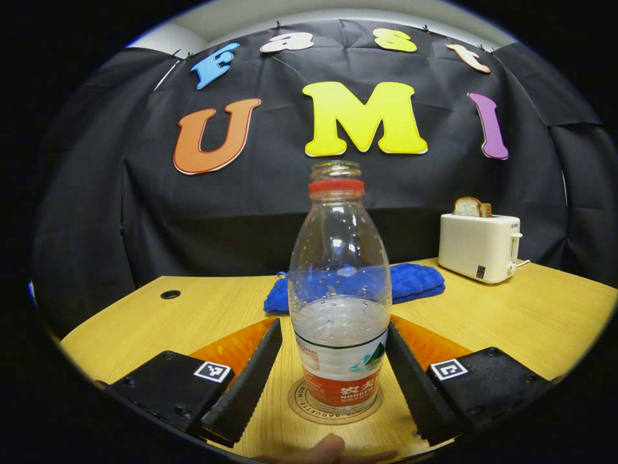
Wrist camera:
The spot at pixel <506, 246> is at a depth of 252 millimetres.
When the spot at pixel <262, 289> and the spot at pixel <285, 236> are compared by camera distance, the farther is the spot at pixel <285, 236>.
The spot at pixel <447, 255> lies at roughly 400 millimetres from the camera.
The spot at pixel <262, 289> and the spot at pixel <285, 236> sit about 152 millimetres from each other.
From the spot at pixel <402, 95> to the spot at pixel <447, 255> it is 540 millimetres.
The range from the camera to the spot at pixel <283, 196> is 485 millimetres.
